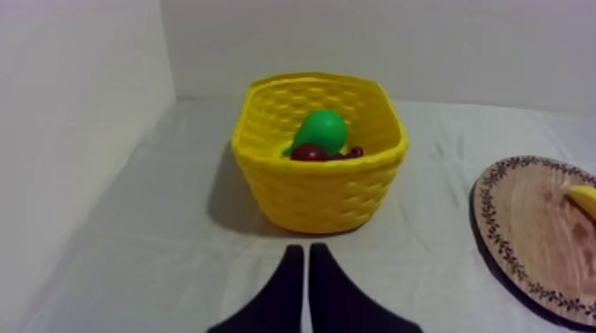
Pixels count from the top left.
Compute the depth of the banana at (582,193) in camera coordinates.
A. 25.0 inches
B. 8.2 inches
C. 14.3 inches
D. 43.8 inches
C.
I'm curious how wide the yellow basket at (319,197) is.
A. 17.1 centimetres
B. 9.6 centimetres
A.
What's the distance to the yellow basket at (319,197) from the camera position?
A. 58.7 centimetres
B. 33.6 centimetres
B.
